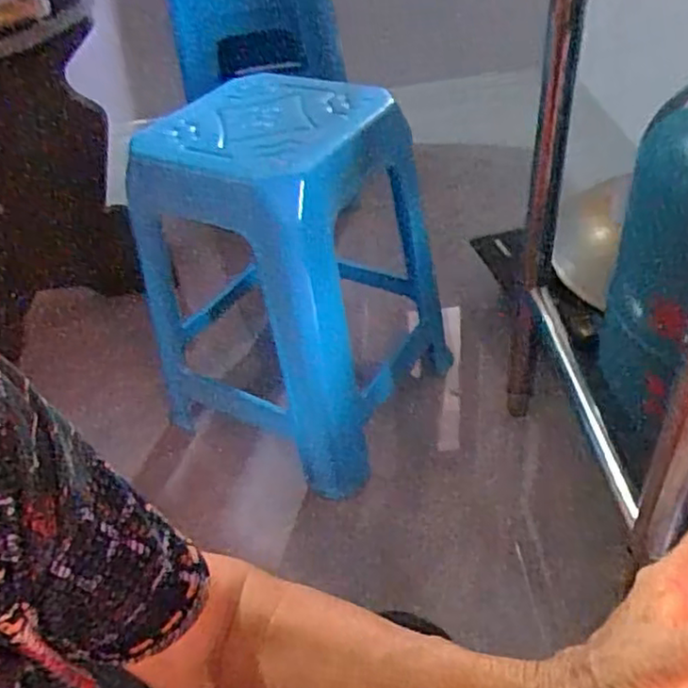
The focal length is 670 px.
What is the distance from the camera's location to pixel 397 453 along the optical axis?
1.06 metres

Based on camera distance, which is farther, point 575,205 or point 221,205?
point 575,205

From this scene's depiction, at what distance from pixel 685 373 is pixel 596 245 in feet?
2.05

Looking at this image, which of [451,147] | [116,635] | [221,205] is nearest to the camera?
[116,635]

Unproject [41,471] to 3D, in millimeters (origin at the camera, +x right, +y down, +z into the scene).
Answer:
(-125, 53, 278)

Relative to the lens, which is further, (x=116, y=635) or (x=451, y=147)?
(x=451, y=147)

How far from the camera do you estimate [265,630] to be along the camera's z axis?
1.144 feet

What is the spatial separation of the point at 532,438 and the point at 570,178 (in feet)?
3.44

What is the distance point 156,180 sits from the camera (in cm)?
83.1

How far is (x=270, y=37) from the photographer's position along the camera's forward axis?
1526 mm

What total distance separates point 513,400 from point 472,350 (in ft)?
0.48

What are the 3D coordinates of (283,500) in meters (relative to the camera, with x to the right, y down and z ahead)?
(-0.092, 0.238, 1.022)

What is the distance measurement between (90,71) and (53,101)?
0.33 meters

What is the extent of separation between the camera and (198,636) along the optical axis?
344mm

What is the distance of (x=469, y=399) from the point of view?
108.0 centimetres

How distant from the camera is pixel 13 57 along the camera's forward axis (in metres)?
0.96

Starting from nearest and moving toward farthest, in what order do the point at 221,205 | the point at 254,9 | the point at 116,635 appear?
1. the point at 116,635
2. the point at 221,205
3. the point at 254,9

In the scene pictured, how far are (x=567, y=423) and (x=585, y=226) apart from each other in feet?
1.08

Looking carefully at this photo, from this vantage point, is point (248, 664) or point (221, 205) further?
point (221, 205)

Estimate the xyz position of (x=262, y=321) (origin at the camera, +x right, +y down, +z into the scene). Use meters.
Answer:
(-0.150, -0.041, 1.239)

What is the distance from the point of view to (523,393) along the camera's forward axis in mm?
1049

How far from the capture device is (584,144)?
1705 mm

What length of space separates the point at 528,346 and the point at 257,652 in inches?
34.26
